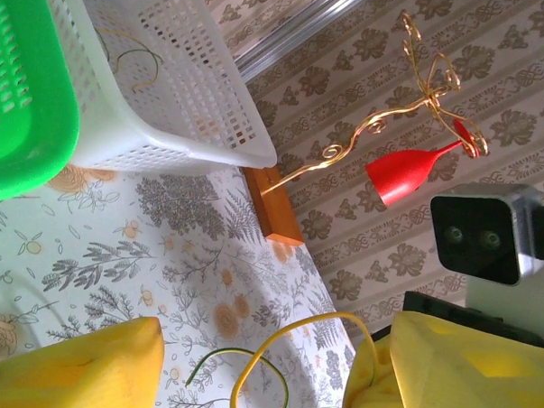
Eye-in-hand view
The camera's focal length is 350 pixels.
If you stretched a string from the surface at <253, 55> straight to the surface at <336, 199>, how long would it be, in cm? About 37.3 cm.
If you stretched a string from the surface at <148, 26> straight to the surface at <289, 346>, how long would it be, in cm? About 49.4 cm.
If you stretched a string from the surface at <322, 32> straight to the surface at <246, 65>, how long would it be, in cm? About 18.0 cm.
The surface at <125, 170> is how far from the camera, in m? About 0.338 m.
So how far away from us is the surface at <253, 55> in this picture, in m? About 0.788 m.
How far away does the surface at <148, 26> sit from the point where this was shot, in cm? About 50.7 cm.
